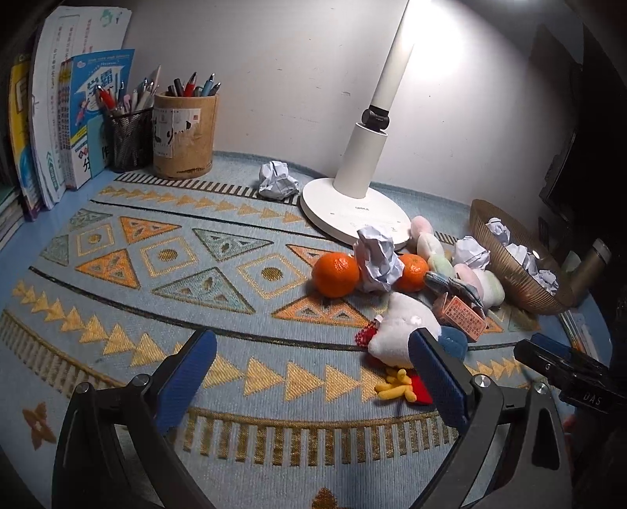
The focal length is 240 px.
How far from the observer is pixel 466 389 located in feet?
0.203

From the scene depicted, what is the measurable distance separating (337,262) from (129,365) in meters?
0.174

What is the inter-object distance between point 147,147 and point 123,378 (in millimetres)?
347

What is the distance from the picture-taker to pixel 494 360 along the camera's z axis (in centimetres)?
19.2

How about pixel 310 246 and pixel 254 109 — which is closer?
pixel 310 246

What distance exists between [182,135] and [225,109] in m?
0.101

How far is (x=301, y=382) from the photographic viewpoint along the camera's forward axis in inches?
5.74

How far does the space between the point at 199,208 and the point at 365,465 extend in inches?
11.52

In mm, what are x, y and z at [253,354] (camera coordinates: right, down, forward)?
(-39, 64, 153)

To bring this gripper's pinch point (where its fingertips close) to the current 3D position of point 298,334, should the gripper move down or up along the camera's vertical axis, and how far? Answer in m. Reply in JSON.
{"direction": "down", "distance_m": 0.020}

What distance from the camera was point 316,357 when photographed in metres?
0.163

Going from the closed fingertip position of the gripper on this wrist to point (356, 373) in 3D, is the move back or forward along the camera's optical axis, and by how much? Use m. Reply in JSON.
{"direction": "forward", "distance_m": 0.029}

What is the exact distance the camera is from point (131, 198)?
0.239 metres

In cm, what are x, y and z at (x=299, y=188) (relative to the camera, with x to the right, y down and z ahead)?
(-1.7, -10.6, 34.1)

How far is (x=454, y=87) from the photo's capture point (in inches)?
10.37

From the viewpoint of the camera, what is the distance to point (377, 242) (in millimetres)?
183

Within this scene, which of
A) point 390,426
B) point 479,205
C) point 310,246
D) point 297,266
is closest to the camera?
point 390,426

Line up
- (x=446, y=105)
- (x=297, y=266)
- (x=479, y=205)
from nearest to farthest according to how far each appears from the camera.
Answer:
(x=297, y=266) < (x=446, y=105) < (x=479, y=205)

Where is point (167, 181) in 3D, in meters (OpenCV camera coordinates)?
(-0.203, -0.114, 0.284)

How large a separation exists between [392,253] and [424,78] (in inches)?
12.22

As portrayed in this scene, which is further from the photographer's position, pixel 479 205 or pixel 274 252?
pixel 479 205

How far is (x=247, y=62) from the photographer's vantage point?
257 millimetres

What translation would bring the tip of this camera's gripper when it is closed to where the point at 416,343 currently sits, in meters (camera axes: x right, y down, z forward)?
(0.050, 0.004, -0.029)

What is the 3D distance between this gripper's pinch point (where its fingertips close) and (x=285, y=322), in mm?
53

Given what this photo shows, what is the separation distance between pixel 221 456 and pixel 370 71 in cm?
45.2

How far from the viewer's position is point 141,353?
0.413ft

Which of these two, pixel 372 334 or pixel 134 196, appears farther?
pixel 134 196
